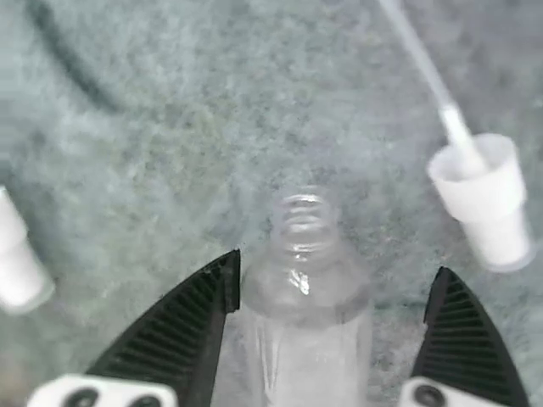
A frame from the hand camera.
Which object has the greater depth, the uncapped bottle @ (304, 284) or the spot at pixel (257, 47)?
uncapped bottle @ (304, 284)

